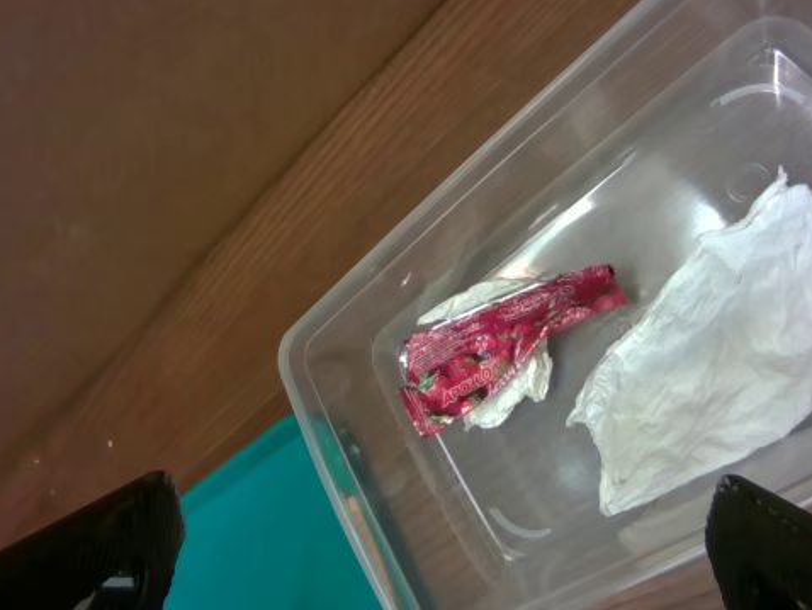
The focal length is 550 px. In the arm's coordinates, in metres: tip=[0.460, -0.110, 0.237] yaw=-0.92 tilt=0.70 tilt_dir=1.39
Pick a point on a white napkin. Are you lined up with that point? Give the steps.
White napkin: at (792, 289)
Where the gripper would land, going straight down: (655, 395)
Offset right in the image ≈ 0.063 m
Offset up in the image ≈ 0.053 m
Image right, in the arm's axes = (cos(yaw), sin(yaw)) = (cos(-0.92), sin(-0.92)) = (0.606, -0.796)
Image up, in the arm's axes = (-sin(yaw), cos(yaw)) = (0.796, 0.606)
Move = offset right · image right + offset up · image up = 0.063 · (0.606, -0.796) + 0.053 · (0.796, 0.606) = (0.080, -0.018) m
New position = tip + move = (0.460, -0.110) + (0.080, -0.018) = (0.540, -0.128) m
Length of the move = √(0.080² + (-0.018)²) = 0.082 m
Lined up (within 0.02 m)? 0.082 ≥ 0.02, so no
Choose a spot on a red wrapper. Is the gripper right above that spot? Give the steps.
Red wrapper: at (464, 355)
Where the gripper would land, going straight down: (655, 395)
Offset right in the image ≈ -0.099 m
Offset up in the image ≈ 0.019 m
Image right, in the arm's axes = (cos(yaw), sin(yaw)) = (cos(-0.92), sin(-0.92)) = (0.606, -0.796)
Image up, in the arm's axes = (-sin(yaw), cos(yaw)) = (0.796, 0.606)
Move = offset right · image right + offset up · image up = -0.099 · (0.606, -0.796) + 0.019 · (0.796, 0.606) = (-0.045, 0.090) m
New position = tip + move = (0.460, -0.110) + (-0.045, 0.090) = (0.415, -0.020) m
Length of the move = √((-0.045)² + 0.090²) = 0.101 m
Lined up (within 0.02 m)? 0.101 ≥ 0.02, so no
